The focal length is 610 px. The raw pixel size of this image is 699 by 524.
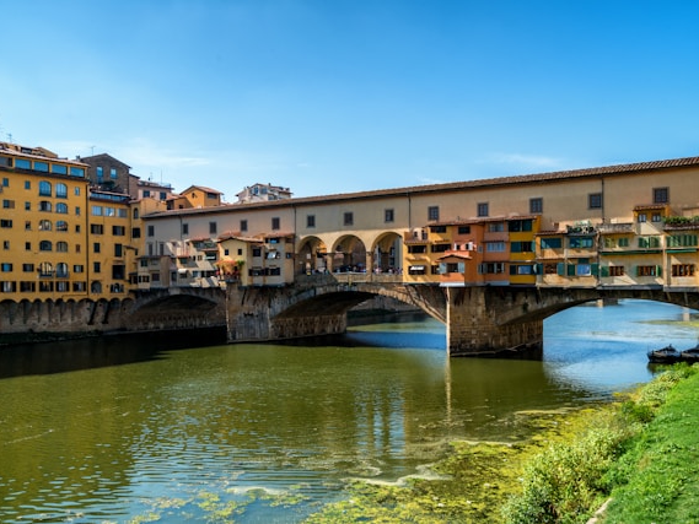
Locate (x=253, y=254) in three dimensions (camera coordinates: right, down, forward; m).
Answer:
(-9.18, -0.70, 58.49)

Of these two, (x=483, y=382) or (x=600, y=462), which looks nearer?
(x=600, y=462)

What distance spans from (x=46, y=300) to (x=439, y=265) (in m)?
40.6

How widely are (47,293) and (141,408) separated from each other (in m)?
36.4

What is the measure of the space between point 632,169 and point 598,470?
2888 centimetres

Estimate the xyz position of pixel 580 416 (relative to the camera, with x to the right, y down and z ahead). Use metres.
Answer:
(10.31, 6.91, 26.80)

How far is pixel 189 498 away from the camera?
61.2 ft

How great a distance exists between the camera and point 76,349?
56332mm

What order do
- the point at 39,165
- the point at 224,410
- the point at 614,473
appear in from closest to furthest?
the point at 614,473 → the point at 224,410 → the point at 39,165

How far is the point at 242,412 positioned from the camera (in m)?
30.2

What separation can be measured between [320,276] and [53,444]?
33429 mm

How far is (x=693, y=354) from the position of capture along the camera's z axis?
124ft

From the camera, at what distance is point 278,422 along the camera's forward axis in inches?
1105

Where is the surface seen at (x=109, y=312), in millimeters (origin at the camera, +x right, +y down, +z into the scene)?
(-26823, 5648, 68762)

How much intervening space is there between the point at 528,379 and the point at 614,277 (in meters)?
9.26

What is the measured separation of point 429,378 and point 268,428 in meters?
13.9

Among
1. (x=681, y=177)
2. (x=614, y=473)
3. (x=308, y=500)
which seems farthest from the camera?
(x=681, y=177)

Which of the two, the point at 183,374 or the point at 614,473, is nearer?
the point at 614,473

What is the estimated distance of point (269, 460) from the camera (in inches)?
878

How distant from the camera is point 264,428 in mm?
27035

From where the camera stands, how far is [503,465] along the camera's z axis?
2043 centimetres

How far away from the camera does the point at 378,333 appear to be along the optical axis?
65.7m

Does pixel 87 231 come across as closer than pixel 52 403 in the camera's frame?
No
